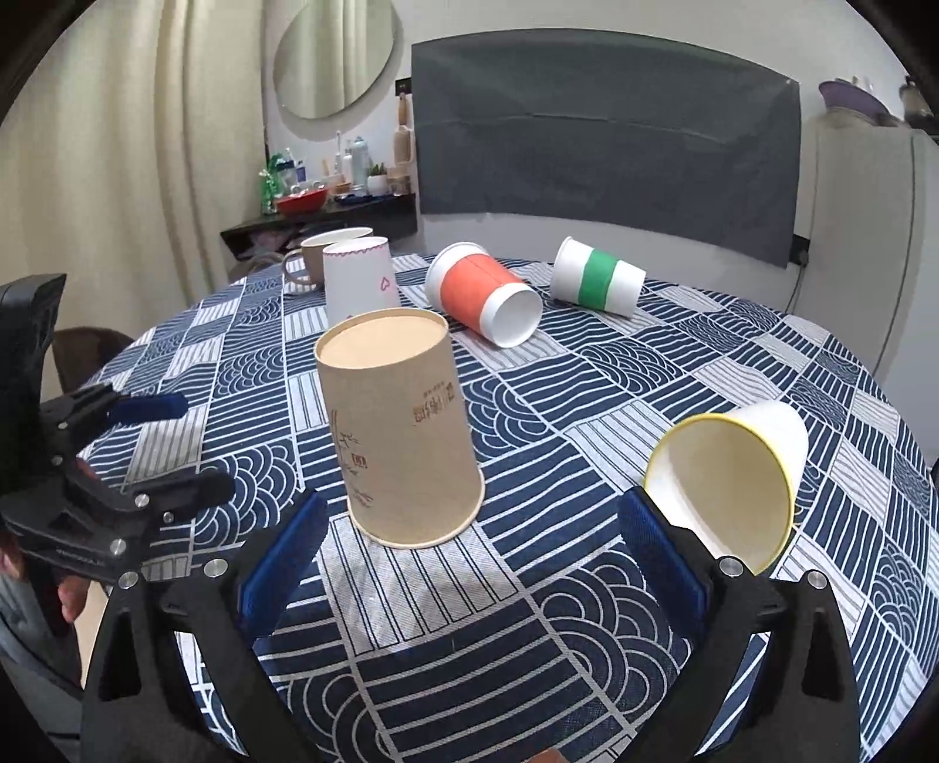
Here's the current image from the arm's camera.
Prompt: Can the hand, opened 100 millimetres, get around the orange-banded cup seen at [464, 284]? Answer yes or no.
Response: Yes.

Prompt: Give me the depth of the tan mug seen at [311, 250]. I need it in mm.
Response: 401 millimetres.

Prompt: Where along the depth axis is the orange-banded cup seen at [464, 284], counting from the camera in mm?
Response: 289 millimetres.

Prompt: Tell me the distance between the orange-banded cup seen at [464, 284] and the tan mug seen at [311, 250]. I need it in mm.
Response: 242 millimetres.

